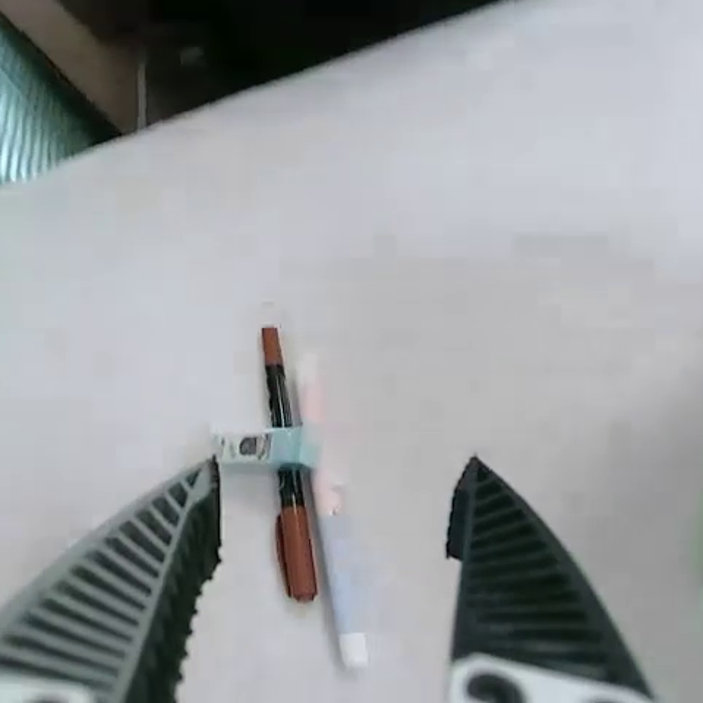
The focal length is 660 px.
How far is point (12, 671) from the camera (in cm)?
8.1
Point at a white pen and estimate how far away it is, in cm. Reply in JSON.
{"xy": [330, 482], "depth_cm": 31.3}
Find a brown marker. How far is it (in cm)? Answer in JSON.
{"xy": [293, 538], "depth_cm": 30.4}
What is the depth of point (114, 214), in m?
0.472
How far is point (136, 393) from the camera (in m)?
0.388
